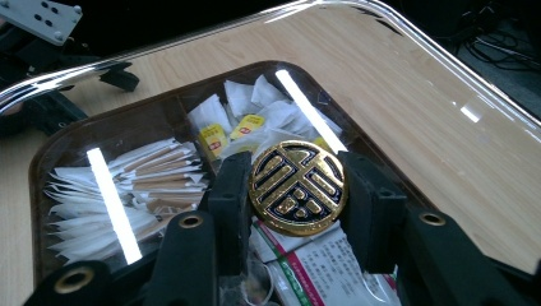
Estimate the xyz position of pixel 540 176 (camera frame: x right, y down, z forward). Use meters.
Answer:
(0.285, 0.024, 0.289)

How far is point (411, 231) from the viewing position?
0.067 m

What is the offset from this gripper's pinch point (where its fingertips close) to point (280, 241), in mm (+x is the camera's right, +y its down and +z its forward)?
(-1, 54, 85)

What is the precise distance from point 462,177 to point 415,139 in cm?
6.1

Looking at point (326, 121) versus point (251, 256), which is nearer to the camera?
point (251, 256)

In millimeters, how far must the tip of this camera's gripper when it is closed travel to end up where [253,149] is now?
132

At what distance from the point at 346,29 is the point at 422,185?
286 millimetres

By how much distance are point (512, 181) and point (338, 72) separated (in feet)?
0.765

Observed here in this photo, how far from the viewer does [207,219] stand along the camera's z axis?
6.9cm

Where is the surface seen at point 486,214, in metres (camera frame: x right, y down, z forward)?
(0.208, 0.059, 0.263)

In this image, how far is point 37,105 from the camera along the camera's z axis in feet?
0.834

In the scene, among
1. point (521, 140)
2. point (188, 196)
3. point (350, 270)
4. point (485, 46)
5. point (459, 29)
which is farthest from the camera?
point (485, 46)

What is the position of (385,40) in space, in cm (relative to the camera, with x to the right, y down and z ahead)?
(18.2, -17.8, 43.1)

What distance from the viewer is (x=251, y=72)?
294 millimetres

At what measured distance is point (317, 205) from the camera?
87 millimetres

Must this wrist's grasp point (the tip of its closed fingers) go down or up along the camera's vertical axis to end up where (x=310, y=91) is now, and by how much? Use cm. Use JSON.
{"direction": "up", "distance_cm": 7.2}

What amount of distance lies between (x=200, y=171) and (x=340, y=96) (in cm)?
20.9

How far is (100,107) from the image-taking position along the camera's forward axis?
0.339 meters

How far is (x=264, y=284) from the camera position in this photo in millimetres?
176

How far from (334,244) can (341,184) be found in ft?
0.385

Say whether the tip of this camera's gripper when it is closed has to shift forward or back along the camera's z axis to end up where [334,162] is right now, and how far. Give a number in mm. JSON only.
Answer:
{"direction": "back", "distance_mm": 18}

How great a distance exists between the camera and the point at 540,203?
27.1 cm

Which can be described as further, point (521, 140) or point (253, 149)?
point (521, 140)

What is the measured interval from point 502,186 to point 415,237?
29.8 centimetres

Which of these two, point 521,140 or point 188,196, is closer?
point 188,196

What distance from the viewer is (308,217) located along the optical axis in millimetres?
86

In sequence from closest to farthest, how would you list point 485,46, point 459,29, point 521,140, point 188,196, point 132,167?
point 188,196, point 132,167, point 521,140, point 459,29, point 485,46
